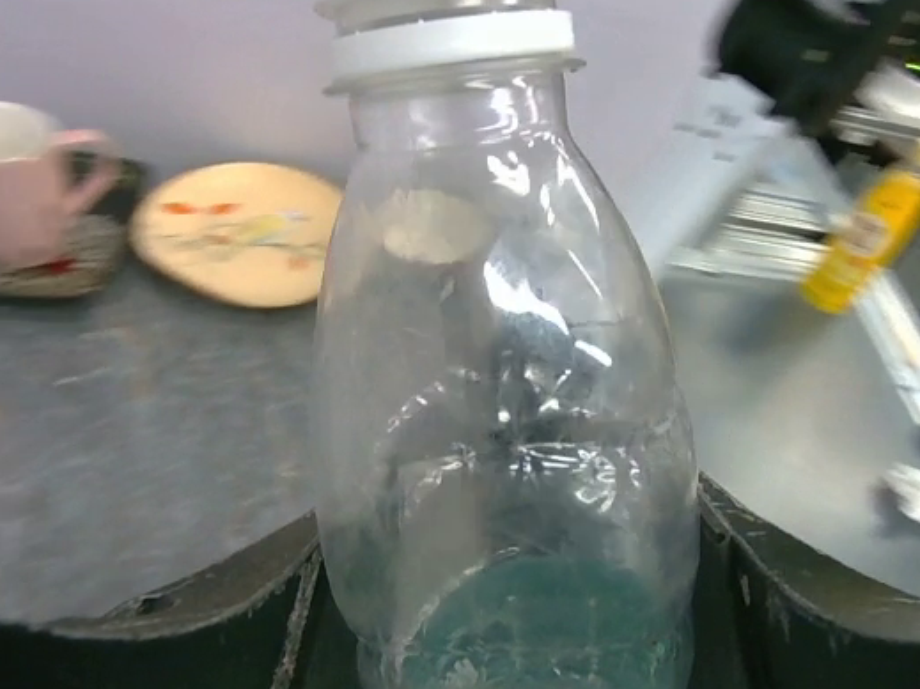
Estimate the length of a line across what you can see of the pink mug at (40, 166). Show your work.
True size ≈ 12.0 cm
Endpoints: (40, 112), (40, 263)
Size in pixels = 263 - 112 = 151 px
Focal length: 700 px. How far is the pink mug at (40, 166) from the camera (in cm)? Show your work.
Depth = focal length * true size / size in pixels = 700 * 12.0 / 151 = 55.6 cm
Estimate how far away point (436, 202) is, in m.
0.081
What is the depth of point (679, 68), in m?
0.695
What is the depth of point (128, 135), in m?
0.680
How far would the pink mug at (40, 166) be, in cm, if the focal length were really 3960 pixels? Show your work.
Depth = focal length * true size / size in pixels = 3960 * 12.0 / 151 = 314.7 cm
